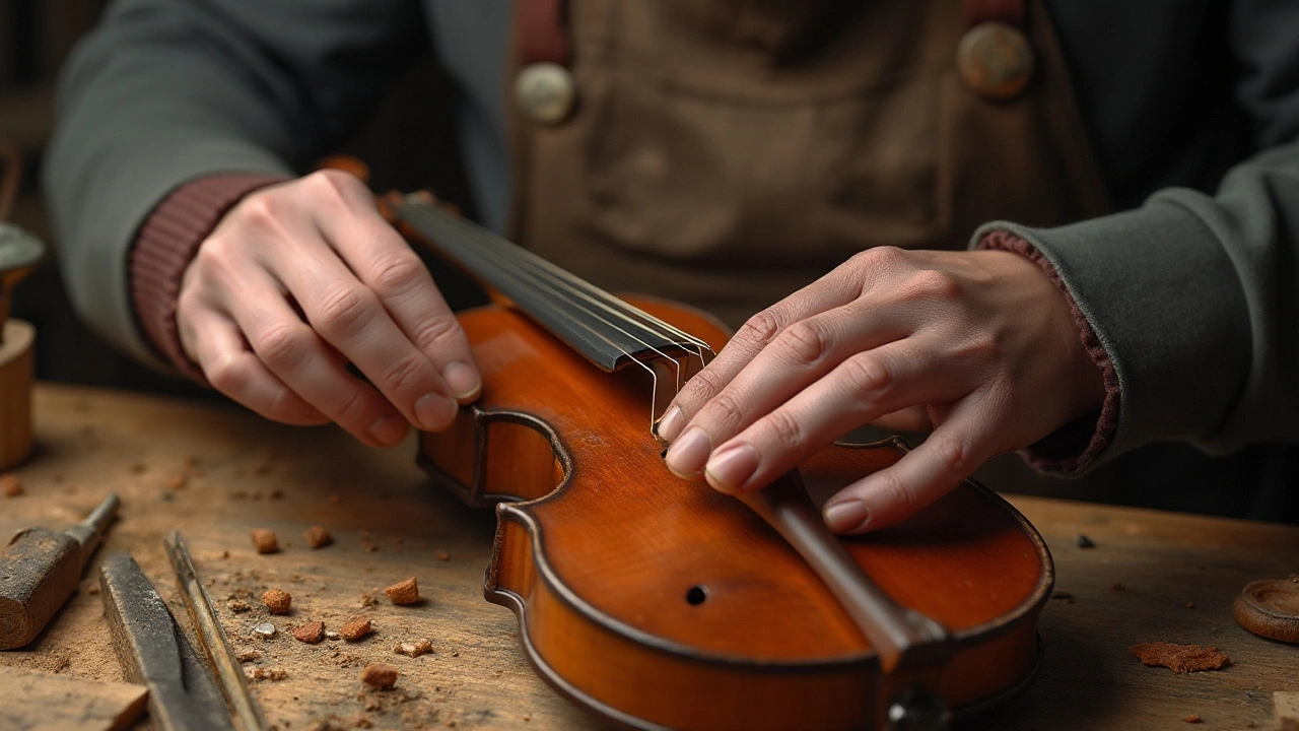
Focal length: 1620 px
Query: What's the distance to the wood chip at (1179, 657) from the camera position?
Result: approximately 552 mm
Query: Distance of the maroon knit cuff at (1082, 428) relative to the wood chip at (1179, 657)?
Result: approximately 92 mm
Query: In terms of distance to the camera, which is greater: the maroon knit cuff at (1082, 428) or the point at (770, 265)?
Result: the point at (770, 265)
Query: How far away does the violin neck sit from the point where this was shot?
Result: approximately 670 mm
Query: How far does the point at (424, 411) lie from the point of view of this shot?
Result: approximately 611 mm
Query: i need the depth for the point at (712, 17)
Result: approximately 754 mm
